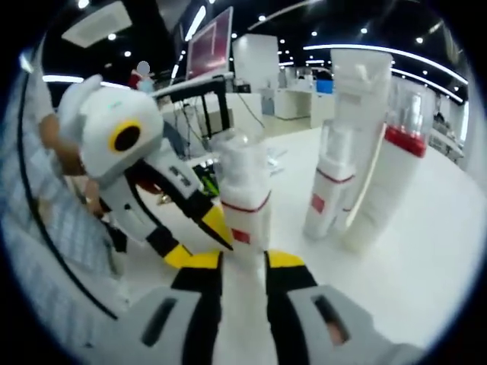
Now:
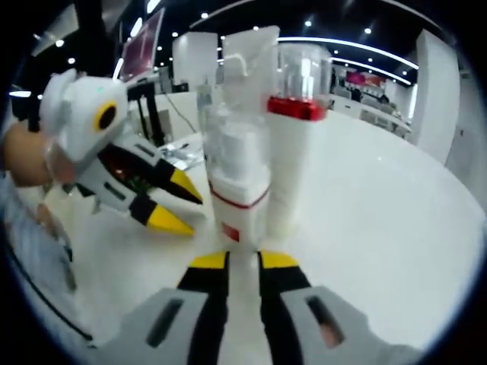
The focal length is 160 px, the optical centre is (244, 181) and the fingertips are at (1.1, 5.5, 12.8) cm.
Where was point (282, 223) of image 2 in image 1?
[364, 241]
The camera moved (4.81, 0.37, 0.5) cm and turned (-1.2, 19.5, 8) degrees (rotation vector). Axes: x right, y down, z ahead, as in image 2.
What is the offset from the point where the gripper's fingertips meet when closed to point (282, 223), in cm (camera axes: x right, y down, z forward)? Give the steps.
In image 1: (364, 241)
Lens distortion: too large to triangulate
Estimated depth ~ 14.0 cm
Right of the camera ~ 3.5 cm
Down from the camera ~ 3.9 cm
From the fingertips = (right, down, depth) - fingertips = (3.5, 3.9, 14.0) - (1.1, 5.5, 12.8) = (2.4, -1.6, 1.2) cm
Would closing now pinch that exact spot? maybe
